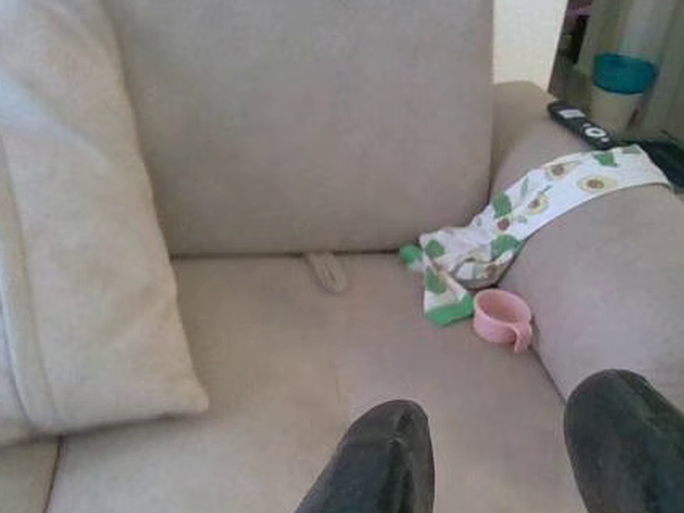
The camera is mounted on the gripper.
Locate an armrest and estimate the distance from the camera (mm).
(646, 278), 727 millimetres
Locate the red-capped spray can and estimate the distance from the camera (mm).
red-capped spray can not found
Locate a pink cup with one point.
(501, 318)
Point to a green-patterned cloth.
(542, 205)
